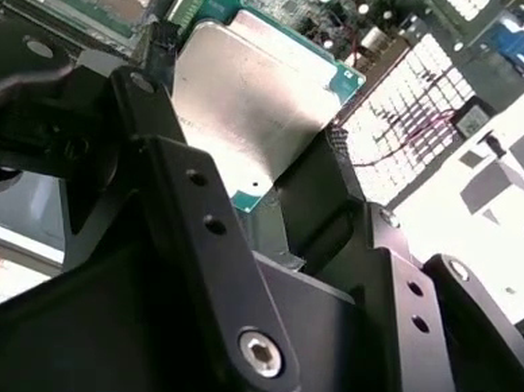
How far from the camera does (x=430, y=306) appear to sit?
105 millimetres

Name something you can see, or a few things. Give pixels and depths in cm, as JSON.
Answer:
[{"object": "cpu", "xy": [258, 97], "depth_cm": 15.3}]

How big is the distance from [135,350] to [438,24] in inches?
11.24

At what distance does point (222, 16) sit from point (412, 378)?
10.6cm

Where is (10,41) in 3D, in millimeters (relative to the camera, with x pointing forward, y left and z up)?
(101, 49, 30)

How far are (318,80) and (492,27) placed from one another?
12.8cm

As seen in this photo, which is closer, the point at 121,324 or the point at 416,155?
the point at 121,324

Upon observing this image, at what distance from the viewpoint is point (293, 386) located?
0.068 meters

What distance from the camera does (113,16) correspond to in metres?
0.330

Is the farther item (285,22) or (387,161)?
(387,161)

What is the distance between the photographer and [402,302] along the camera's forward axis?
10.0 centimetres

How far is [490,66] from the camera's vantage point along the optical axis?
0.257 m

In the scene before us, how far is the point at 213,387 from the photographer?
0.209ft

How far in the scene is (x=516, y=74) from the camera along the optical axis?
9.58 inches

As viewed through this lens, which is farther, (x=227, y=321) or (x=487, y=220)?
(x=487, y=220)

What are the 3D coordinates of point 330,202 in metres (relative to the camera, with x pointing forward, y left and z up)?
(0.146, -0.018, -0.002)

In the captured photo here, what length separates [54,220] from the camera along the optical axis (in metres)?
0.272

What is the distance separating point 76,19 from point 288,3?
0.435ft
